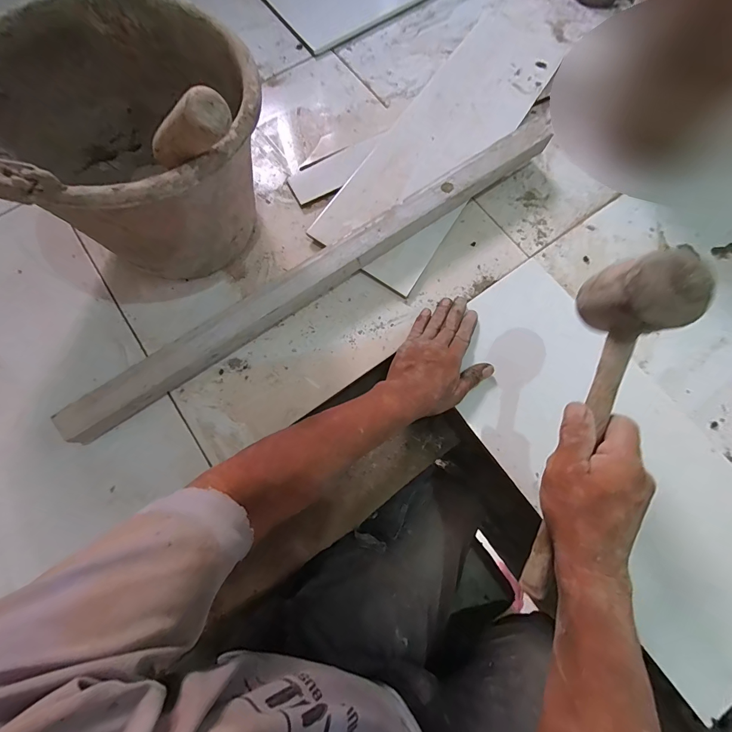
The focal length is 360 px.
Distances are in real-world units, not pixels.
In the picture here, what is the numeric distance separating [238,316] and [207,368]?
3.38 inches

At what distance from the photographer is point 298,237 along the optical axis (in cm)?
51.2

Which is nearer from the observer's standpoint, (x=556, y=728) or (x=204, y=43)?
(x=556, y=728)

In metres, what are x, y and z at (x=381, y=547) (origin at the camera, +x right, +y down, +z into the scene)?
(0.019, 0.229, 0.453)

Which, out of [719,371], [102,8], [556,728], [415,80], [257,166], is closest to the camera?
[556,728]

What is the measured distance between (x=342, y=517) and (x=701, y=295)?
1.367ft

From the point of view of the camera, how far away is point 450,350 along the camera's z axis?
0.431 meters

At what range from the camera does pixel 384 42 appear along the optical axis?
2.039 ft

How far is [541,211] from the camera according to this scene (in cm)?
52.7

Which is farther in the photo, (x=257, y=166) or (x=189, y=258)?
(x=257, y=166)

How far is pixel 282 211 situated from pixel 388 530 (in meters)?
0.470

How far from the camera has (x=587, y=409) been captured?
0.291 meters

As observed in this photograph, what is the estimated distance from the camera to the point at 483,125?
54.7cm

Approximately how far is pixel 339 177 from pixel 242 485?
440 millimetres

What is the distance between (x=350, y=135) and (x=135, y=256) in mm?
356

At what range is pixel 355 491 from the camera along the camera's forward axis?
0.469 meters

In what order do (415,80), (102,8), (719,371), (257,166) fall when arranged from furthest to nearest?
(415,80), (257,166), (719,371), (102,8)

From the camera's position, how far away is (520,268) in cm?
48.7

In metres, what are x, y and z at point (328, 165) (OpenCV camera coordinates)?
(-0.056, -0.297, 0.532)

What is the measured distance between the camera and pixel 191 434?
17.37 inches

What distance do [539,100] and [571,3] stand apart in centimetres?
26.0

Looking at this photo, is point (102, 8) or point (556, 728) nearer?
point (556, 728)

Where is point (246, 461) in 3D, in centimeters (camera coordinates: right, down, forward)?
(-10.4, 8.3, 31.5)
